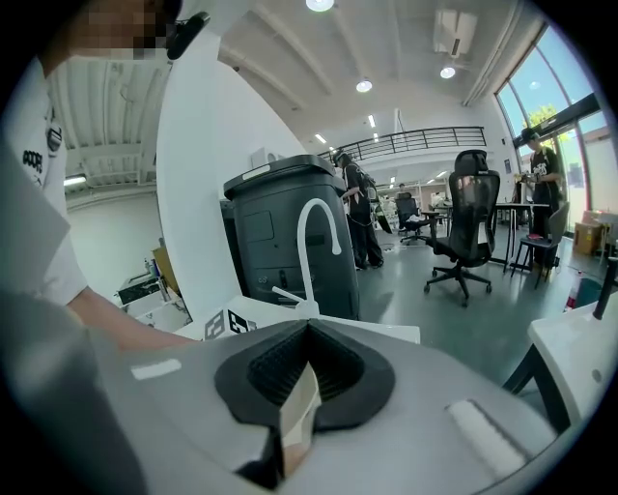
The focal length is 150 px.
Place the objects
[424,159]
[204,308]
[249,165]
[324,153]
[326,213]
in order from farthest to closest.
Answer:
1. [324,153]
2. [424,159]
3. [249,165]
4. [204,308]
5. [326,213]

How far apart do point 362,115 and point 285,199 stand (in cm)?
577.3

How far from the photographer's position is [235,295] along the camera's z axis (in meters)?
0.633

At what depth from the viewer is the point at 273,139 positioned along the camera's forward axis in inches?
82.46

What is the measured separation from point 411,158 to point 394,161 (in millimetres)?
622

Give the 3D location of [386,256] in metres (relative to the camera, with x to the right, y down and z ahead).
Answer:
(1.268, 0.144, 2.248)

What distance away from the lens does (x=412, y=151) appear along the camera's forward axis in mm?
3793

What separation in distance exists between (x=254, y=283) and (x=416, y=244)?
10.054 ft

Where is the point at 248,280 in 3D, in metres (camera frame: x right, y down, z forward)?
(-0.308, 0.165, 0.694)

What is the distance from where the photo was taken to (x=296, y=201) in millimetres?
544

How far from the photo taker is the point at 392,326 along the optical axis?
31.8 centimetres

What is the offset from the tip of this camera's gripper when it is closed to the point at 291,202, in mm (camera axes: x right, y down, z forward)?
(-66, -229, 442)

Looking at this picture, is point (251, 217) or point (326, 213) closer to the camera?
point (326, 213)

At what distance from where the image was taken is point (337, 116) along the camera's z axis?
159.42 inches

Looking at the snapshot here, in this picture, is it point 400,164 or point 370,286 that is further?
point 400,164

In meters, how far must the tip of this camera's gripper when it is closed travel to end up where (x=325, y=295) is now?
0.523

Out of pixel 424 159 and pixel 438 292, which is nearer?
pixel 438 292

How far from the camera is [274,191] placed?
1.805 feet

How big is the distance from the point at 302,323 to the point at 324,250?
47.8 cm

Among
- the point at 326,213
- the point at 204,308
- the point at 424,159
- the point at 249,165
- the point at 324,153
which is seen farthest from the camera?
the point at 324,153

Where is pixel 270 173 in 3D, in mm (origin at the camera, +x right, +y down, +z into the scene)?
(-142, -270, 487)

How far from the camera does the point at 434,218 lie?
3.408ft

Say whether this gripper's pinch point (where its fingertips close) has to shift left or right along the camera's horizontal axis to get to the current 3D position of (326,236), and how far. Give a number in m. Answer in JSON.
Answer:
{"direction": "right", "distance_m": 0.073}

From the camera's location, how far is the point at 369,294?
137.3 centimetres

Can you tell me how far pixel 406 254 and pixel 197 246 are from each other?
8.592ft

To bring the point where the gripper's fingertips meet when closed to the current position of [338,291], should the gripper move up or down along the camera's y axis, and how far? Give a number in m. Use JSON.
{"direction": "down", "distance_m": 0.132}

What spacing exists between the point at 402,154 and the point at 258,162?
4895 mm
